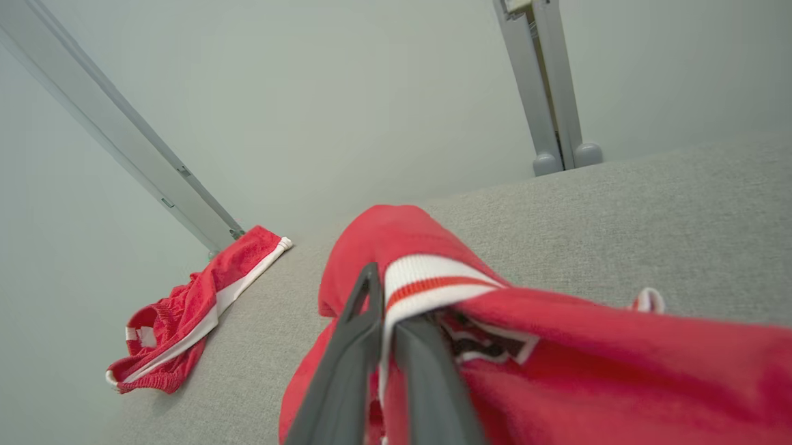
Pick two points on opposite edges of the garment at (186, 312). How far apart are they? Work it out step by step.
Actual size ≈ 28.8 cm
Edge pixels: (122, 392), (255, 227)
Apparent size = √((255 − 122)² + (392 − 227)²) = 212 px
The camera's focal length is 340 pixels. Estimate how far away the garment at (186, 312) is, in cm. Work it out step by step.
Depth = focal length × actual size ÷ apparent size = 340 × 28.8 ÷ 212 = 46.2 cm
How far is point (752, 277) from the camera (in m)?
0.173
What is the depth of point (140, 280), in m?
0.929
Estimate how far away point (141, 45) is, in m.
0.769
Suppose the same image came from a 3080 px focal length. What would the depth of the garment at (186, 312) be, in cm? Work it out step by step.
Depth = focal length × actual size ÷ apparent size = 3080 × 28.8 ÷ 212 = 418.4 cm
